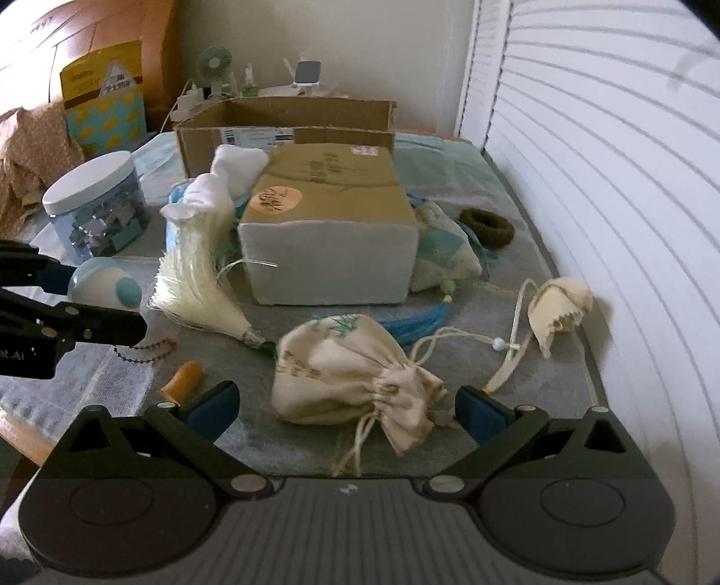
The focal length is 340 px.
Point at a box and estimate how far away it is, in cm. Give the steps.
Location: (328, 212)
Opposite edges: (239, 225), (415, 223)
Span in the image = √((415 − 239)² + (225 − 223)²) = 176 px
Real span ≈ 9.3 cm
Depth = focal length × real span ÷ span in the image = 340 × 9.3 ÷ 176 = 18.0 cm
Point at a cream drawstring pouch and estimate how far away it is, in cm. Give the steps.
Location: (341, 370)
Opposite edges: (316, 424), (398, 345)
Span in the image = √((398 − 316)² + (424 − 345)²) = 114 px
Real span ≈ 5.1 cm
Depth = focal length × real span ÷ span in the image = 340 × 5.1 ÷ 114 = 15.2 cm
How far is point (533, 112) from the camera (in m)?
0.31
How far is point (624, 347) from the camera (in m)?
0.16
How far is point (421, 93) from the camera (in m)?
0.86
